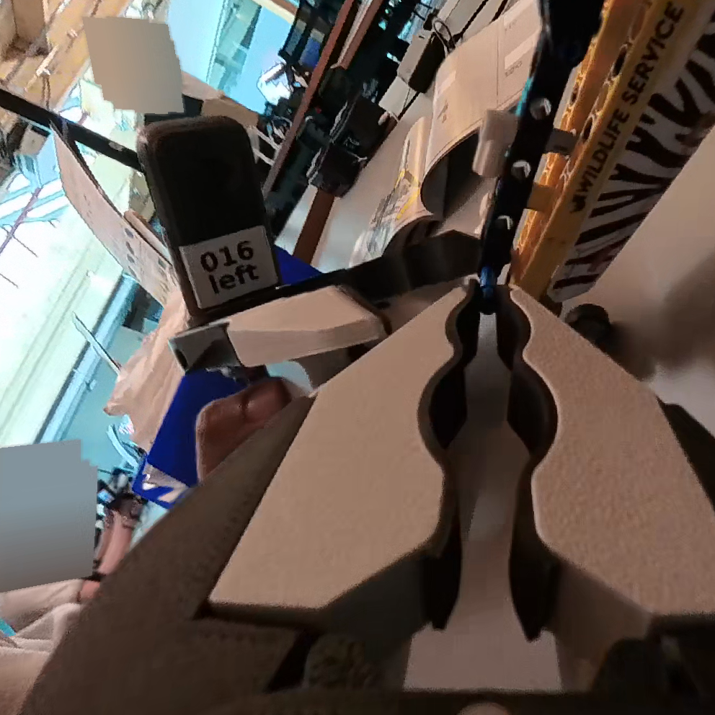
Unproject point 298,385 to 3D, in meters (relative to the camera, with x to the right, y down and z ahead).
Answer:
(-0.019, 0.010, 0.228)

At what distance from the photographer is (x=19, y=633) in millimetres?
466

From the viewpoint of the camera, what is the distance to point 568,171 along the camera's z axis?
0.132 m

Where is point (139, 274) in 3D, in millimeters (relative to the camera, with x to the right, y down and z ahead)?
(-490, -198, 1526)

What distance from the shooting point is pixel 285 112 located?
272.2 centimetres

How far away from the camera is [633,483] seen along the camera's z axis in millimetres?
73

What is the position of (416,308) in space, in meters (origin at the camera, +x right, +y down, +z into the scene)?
(0.023, -0.018, 0.215)

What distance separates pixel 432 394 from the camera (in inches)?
3.79

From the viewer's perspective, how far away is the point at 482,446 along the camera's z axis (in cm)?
22.7

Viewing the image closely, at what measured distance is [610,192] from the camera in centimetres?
12.9

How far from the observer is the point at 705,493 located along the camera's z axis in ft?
0.229

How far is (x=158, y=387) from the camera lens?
0.663 m
